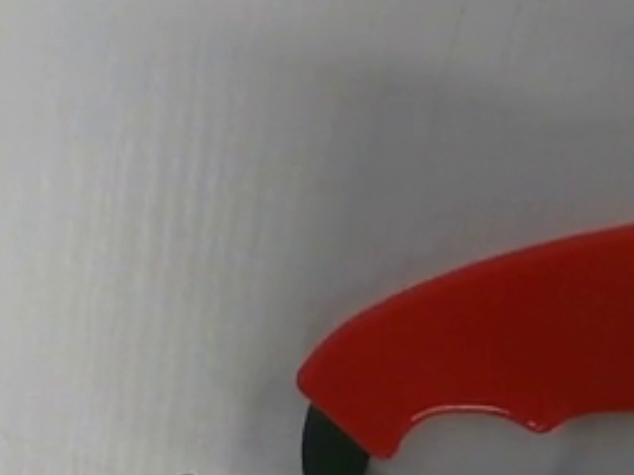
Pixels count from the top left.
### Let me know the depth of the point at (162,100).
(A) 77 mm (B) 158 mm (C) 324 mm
(B) 158 mm

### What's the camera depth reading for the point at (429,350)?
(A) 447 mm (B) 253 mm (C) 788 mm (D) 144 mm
(D) 144 mm

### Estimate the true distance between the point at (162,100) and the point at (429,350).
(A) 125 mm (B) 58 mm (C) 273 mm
(B) 58 mm

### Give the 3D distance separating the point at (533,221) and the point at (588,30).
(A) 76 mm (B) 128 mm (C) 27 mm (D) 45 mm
(C) 27 mm

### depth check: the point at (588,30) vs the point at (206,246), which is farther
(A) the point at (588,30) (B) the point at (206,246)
(B) the point at (206,246)

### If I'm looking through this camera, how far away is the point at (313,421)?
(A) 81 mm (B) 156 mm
(B) 156 mm

